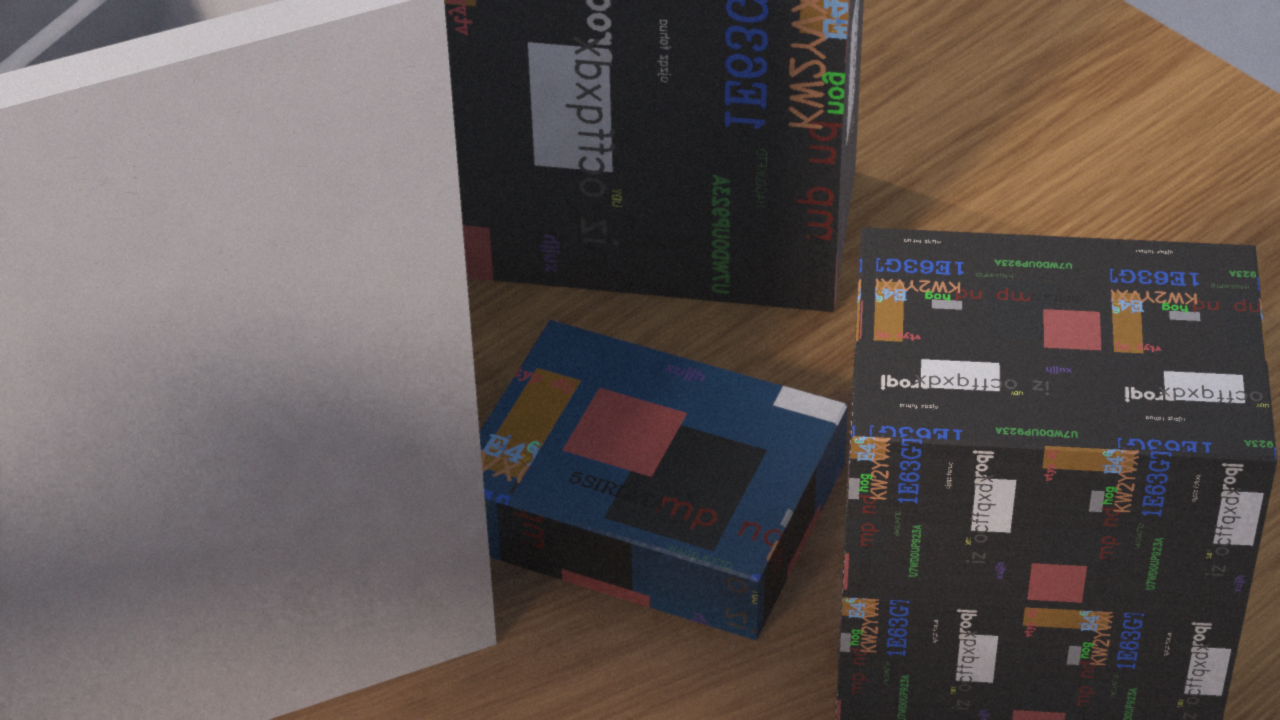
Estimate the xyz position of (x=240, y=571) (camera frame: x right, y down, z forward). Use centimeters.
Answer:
(-9.9, 5.3, 70.1)

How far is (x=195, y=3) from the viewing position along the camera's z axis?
33.79 inches

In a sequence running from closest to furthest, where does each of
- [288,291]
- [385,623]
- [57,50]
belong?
[288,291], [385,623], [57,50]

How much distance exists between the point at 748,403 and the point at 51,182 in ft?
0.82

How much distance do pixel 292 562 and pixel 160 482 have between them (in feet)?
0.17

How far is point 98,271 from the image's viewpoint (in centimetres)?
61.9

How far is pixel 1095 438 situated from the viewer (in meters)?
0.61

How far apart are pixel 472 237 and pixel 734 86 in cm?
10.4

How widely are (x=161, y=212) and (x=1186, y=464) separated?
0.749 ft

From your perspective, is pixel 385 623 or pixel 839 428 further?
pixel 839 428

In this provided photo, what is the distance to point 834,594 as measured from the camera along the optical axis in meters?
0.77

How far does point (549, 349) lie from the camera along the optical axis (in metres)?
0.80

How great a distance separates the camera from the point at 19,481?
65.1 cm

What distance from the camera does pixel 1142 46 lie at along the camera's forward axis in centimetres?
93.7

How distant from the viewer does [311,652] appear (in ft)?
2.40

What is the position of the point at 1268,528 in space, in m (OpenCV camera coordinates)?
(0.175, 0.047, 0.786)

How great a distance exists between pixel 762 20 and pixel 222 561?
0.21m

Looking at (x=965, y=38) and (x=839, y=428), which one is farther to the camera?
(x=965, y=38)

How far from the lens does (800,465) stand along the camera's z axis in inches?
30.30

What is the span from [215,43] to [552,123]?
22.8 cm

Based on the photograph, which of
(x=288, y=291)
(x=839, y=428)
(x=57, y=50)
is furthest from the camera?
(x=57, y=50)

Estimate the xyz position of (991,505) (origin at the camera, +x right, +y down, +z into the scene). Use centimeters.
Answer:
(7.7, 3.2, 62.1)
